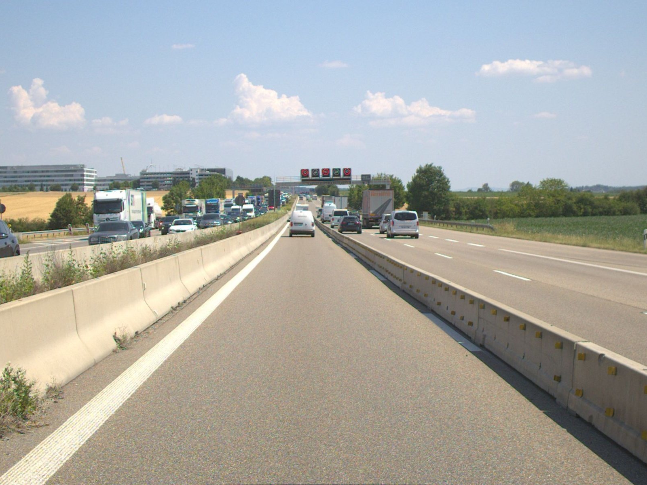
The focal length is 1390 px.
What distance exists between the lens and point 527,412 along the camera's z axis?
36.5 feet

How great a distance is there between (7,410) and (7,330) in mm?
1188

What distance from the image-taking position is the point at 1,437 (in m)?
9.29

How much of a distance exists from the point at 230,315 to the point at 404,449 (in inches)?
500

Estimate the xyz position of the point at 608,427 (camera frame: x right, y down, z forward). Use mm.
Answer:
(2002, 1289, 9762)

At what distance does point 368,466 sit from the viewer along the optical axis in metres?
8.61

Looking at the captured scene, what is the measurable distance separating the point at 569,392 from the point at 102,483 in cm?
469

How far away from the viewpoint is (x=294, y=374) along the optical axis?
1369 centimetres

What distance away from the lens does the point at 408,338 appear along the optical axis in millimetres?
17872

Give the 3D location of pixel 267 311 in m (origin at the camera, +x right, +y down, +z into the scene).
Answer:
(-0.93, 1.13, 22.81)

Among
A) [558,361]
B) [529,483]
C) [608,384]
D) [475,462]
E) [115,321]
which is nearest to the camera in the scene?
[529,483]

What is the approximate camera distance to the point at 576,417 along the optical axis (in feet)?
35.4

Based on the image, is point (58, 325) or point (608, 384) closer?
point (608, 384)

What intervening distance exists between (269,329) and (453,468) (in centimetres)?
1061

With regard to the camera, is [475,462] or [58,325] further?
[58,325]

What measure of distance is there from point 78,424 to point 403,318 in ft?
37.1

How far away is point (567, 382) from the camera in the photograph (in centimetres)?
1121

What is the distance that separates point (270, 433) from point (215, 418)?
0.87m

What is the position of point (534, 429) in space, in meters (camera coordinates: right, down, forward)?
(1.54, 1.36, 10.11)

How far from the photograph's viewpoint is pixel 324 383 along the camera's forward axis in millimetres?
12812

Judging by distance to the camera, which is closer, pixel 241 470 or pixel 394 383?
pixel 241 470

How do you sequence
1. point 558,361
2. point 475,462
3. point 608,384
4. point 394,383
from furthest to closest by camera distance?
point 394,383
point 558,361
point 608,384
point 475,462

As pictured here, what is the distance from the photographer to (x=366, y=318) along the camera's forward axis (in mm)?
21307
